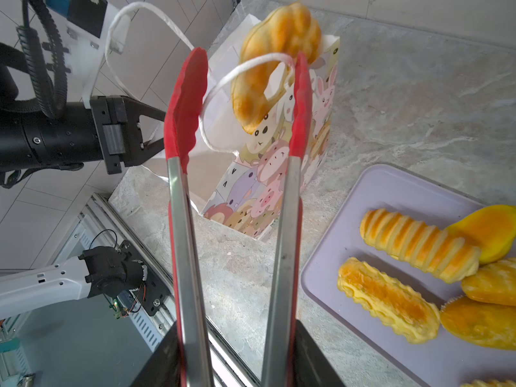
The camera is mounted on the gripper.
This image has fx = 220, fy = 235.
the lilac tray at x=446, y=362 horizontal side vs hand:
Right.
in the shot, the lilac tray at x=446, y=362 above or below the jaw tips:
Below.
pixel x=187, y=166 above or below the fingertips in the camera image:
Above.
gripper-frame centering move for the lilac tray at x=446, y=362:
Right 0.31 metres, down 0.24 metres.
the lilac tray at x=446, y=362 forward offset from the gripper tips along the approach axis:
0.13 metres.
